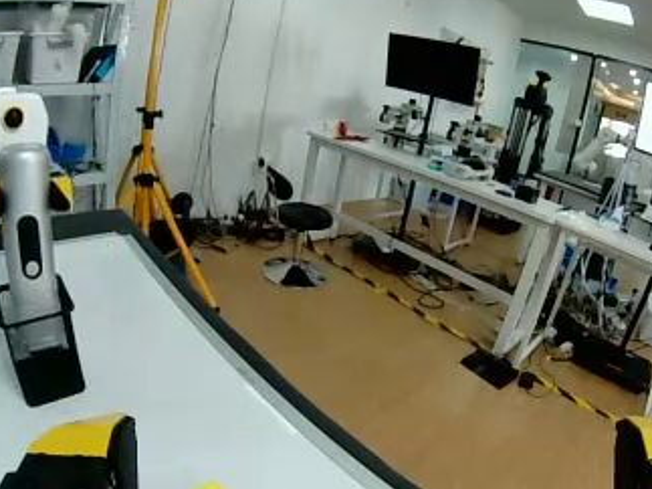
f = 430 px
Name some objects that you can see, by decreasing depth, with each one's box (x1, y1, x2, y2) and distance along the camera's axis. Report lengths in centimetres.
- black monitor: [386, 32, 480, 105]; 235.5 cm
- black stool: [262, 166, 333, 287]; 209.4 cm

